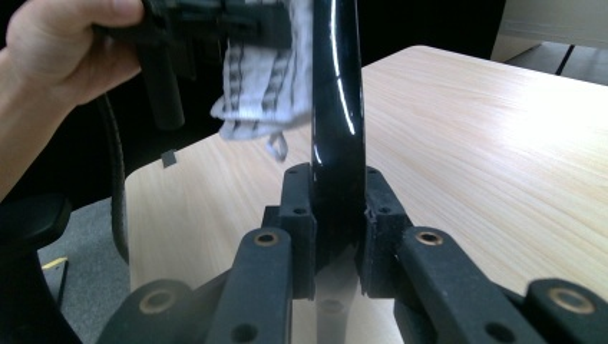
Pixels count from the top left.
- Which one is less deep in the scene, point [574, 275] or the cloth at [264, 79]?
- The closer one is the cloth at [264, 79].
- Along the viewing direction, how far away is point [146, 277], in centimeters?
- Somewhere near 32.0 cm.
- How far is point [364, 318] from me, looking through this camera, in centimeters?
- It's 23.9 cm away.
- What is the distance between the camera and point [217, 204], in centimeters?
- I'd say 38.6 cm.
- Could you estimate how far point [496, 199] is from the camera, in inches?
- The camera is 11.7 in from point [496, 199].
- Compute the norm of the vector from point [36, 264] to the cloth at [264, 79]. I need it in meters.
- roughly 0.372 m
